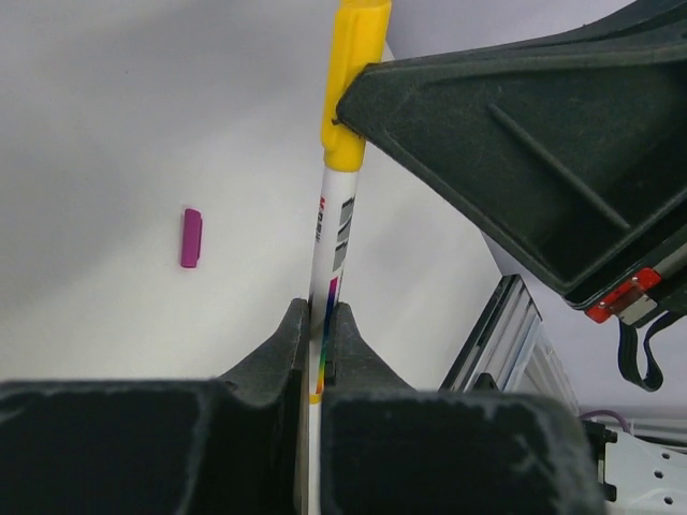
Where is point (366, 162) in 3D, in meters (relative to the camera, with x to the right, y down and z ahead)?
(0.026, -0.106, 0.455)

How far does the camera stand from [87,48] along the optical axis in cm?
27.8

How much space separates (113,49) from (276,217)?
0.166m

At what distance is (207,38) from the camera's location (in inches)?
13.56

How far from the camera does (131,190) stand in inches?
11.08

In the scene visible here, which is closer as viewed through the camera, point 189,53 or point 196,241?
point 196,241

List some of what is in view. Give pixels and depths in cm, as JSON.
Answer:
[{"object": "pen", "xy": [336, 231], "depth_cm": 12.1}]

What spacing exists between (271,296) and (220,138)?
0.437 ft

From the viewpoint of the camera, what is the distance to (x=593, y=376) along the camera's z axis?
682 mm

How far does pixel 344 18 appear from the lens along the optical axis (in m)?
0.094

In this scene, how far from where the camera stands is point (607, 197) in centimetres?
10.6

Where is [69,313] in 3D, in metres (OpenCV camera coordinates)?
(-0.160, 0.031, 0.245)

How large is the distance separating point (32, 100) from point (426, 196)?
0.398 metres

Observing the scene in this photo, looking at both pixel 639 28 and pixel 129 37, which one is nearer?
pixel 639 28

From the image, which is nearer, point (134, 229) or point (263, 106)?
point (134, 229)

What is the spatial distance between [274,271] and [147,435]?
319 mm

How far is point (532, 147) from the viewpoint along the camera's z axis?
0.102 m

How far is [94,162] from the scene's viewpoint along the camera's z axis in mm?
269
